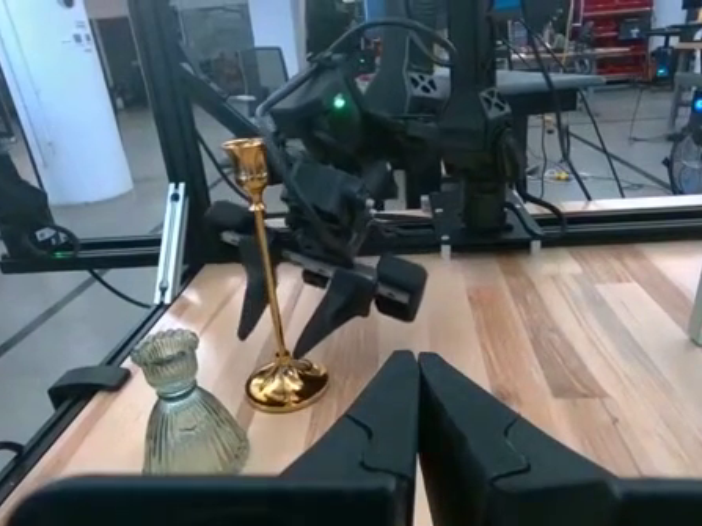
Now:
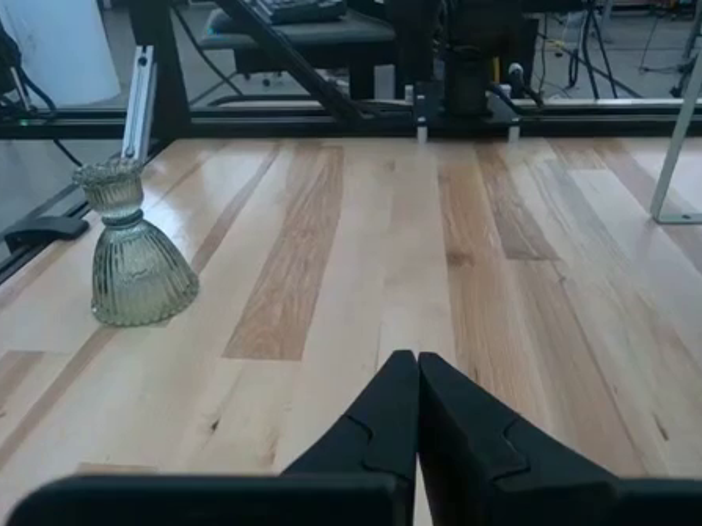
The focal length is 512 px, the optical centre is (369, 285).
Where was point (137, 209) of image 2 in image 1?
[190, 382]
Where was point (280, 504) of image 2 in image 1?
on the gripper
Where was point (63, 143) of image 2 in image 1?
[96, 272]
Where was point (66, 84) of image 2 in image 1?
[82, 183]
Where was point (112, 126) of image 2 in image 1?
[143, 255]
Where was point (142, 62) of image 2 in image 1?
[174, 197]
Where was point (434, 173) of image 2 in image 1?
[464, 294]
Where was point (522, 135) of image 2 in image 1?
[542, 247]
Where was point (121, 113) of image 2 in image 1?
[152, 242]
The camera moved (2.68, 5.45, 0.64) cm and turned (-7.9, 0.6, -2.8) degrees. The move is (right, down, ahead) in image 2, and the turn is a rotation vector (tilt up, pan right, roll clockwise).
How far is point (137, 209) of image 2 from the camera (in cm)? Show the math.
Same point in image 1: (190, 382)
Lens distortion: small
Corrected for the turn = (190, 382) rotated by (7.9, -0.6, 2.8) degrees = (184, 302)
Disparity in y = 302 − 209 = 93 px
Pixels from centre = 302 − 285 = 17 px
Depth = (focal length × move down − pixels from centre × move ahead) ÷ disparity = (512 × 5.45 − 17 × 0.64) ÷ 93 = (2790.4 − 10.88) ÷ 93 = 2779.52 ÷ 93 = 29.9 cm
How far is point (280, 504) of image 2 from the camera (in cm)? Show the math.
Same point in image 1: it moves with the camera, so can't triangulate
Depth by eye ≈ 3.5 cm
